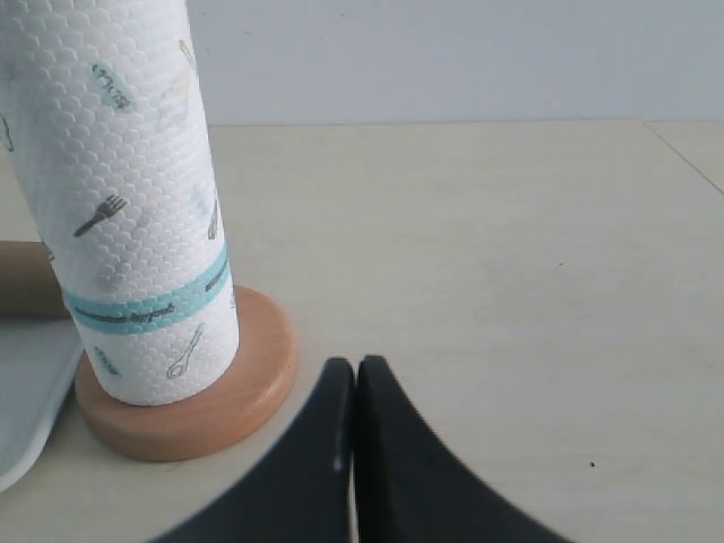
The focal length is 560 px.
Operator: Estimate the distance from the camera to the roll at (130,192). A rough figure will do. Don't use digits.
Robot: Nine inches.
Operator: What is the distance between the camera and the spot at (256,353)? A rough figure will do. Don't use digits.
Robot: Thirteen inches.
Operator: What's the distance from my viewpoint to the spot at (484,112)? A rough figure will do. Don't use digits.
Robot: Twenty-six inches.
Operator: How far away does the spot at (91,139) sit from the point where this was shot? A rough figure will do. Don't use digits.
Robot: Eight inches.
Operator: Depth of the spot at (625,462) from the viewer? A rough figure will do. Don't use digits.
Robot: Twelve inches.
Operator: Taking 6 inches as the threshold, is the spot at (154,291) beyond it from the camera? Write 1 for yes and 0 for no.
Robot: 1
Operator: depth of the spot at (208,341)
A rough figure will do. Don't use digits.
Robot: Eleven inches.
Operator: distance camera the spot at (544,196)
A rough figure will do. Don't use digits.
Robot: Twenty-one inches.
